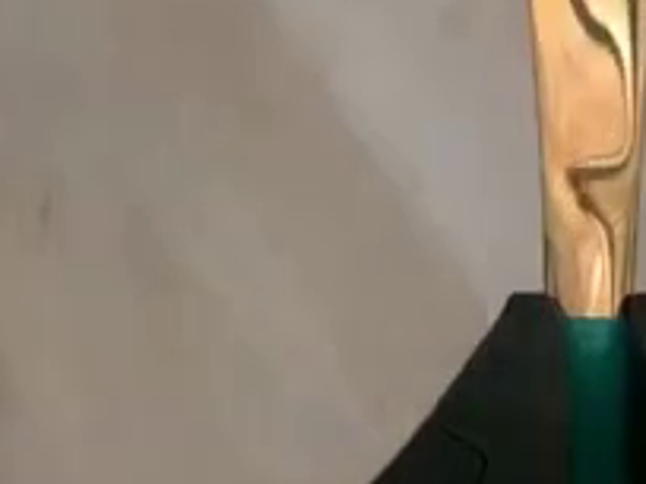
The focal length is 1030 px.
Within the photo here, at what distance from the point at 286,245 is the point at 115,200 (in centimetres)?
6.3

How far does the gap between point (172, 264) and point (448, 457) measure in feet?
0.965

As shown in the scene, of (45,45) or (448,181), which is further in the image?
(45,45)

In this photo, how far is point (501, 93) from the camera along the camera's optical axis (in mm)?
353

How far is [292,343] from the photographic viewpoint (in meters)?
0.343

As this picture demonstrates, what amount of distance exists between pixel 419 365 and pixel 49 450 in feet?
0.392

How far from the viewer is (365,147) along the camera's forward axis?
358 millimetres

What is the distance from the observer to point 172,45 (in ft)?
1.256

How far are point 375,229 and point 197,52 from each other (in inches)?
3.76

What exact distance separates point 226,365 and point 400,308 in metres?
0.059

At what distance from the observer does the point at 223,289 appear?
353 mm

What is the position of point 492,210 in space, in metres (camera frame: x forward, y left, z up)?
(0.343, -0.057, 0.011)

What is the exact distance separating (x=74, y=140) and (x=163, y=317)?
7.4 cm

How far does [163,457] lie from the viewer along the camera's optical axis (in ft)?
1.118

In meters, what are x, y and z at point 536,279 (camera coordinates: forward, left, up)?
(0.333, -0.070, -0.012)

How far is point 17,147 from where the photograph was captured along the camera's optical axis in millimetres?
383

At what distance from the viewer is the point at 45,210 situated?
1.223 ft

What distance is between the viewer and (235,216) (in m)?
0.359

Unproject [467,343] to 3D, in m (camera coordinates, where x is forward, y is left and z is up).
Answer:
(0.332, -0.047, -0.032)
